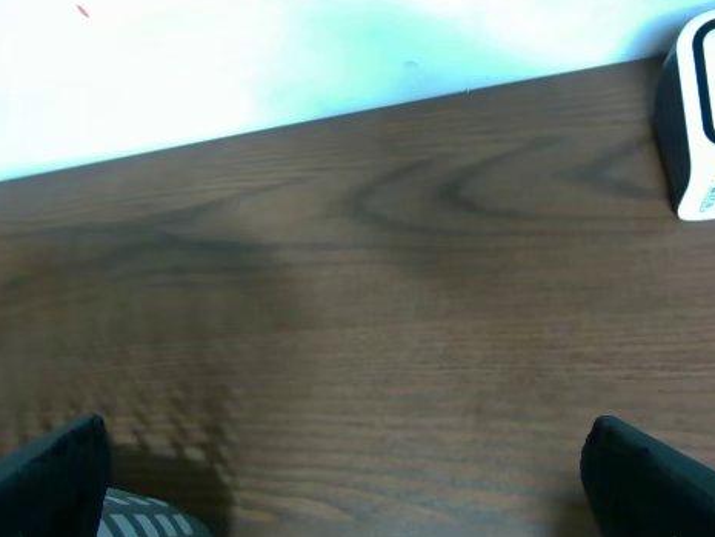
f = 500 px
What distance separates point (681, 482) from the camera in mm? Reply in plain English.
The image puts point (681, 482) at a depth of 70 millimeters.
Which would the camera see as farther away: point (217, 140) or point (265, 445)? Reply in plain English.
Between point (217, 140) and point (265, 445), the greater distance from the camera belongs to point (217, 140).
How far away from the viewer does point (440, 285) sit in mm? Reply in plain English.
Point (440, 285) has a depth from the camera of 401 millimeters.
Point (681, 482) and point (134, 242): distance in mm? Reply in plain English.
The estimated distance from point (134, 242) to point (681, 482) is 499 millimeters.
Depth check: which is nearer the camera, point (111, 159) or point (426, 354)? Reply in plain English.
Of the two, point (111, 159) and point (426, 354), the one nearest the camera is point (426, 354).
